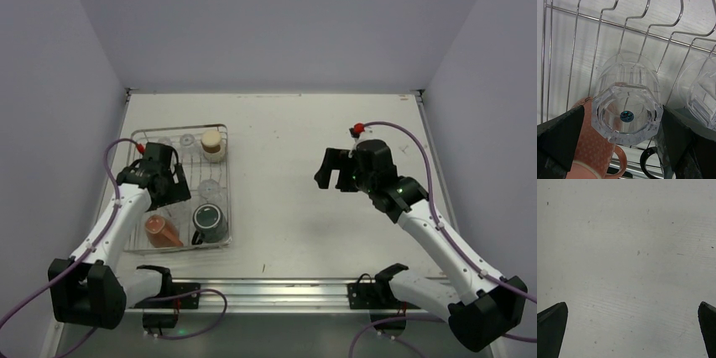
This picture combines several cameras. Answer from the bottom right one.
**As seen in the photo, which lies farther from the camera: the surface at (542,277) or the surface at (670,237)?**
surface at (542,277)

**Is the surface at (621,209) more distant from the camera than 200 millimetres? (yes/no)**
Yes

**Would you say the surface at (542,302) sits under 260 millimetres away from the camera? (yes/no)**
No

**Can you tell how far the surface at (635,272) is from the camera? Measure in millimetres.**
339

